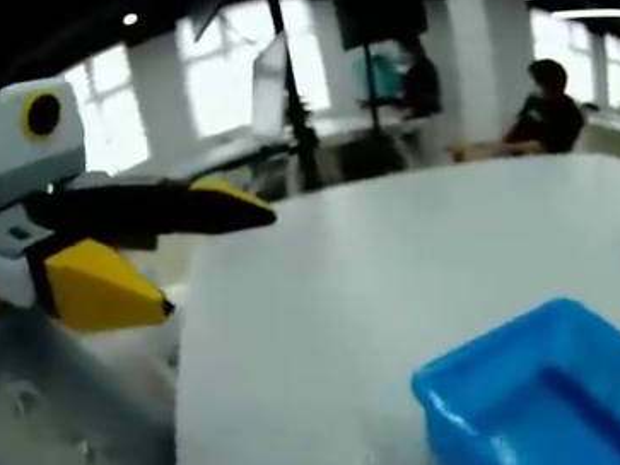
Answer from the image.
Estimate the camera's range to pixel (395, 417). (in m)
0.191 meters, roughly.
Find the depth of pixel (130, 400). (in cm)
21.2 centimeters.
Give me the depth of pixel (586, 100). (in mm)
Somewhere near 4151 millimeters.
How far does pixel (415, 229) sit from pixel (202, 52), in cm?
Somewhere around 413.2 centimeters.
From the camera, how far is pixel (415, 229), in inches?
Depth: 18.0 inches.
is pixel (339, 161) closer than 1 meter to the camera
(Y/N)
N
